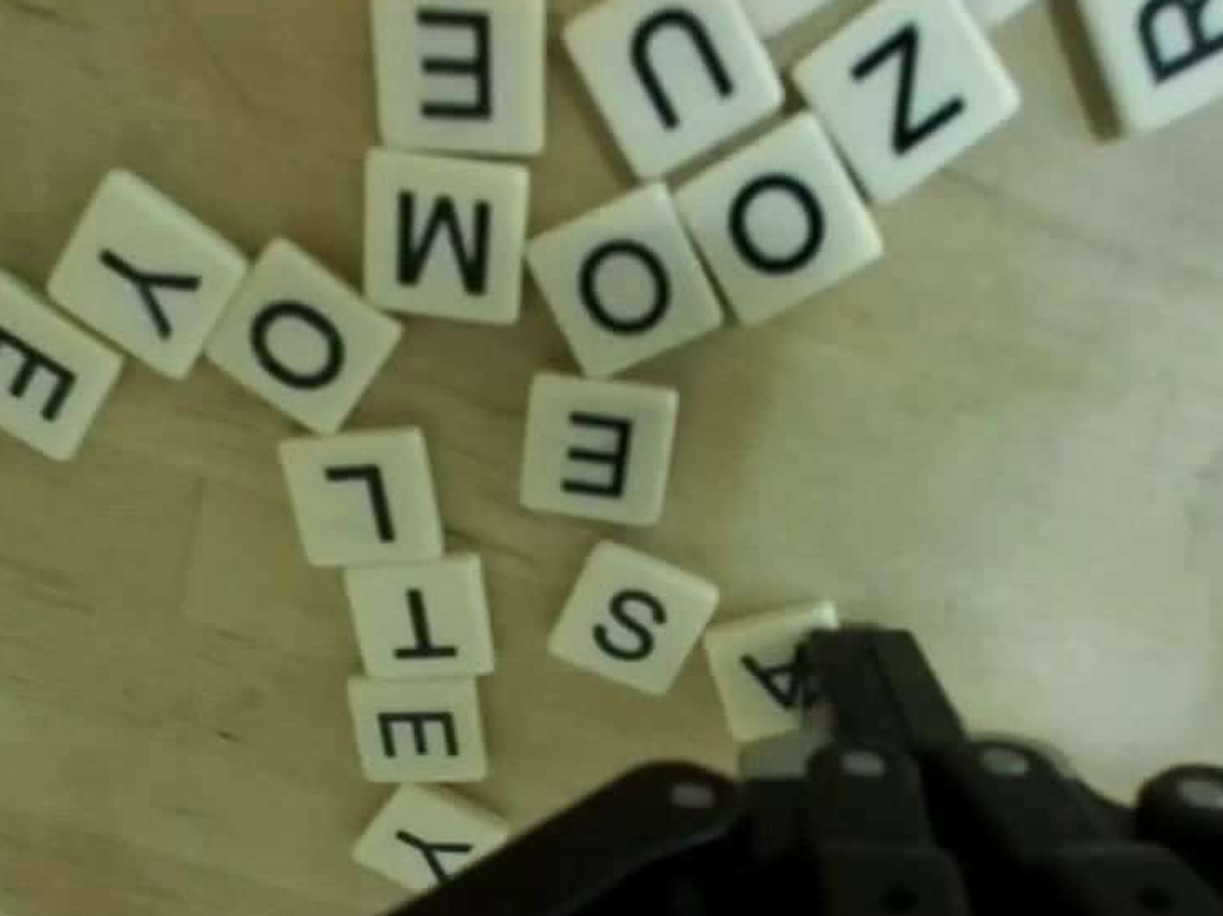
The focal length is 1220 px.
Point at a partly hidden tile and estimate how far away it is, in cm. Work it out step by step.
Position in the image: (615, 265)
Endpoints: (591, 212), (657, 355)
Span in pixels = √((657 − 591)² + (355 − 212)²) = 157 px
Real span ≈ 1.9 cm
Distance = focal length × real span ÷ span in pixels = 1220 × 1.9 ÷ 157 = 14.8 cm
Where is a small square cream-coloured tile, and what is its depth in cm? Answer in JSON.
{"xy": [25, 370], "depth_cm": 15.4}
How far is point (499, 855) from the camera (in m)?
0.110
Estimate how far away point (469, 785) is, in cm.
19.0
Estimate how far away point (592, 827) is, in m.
0.114
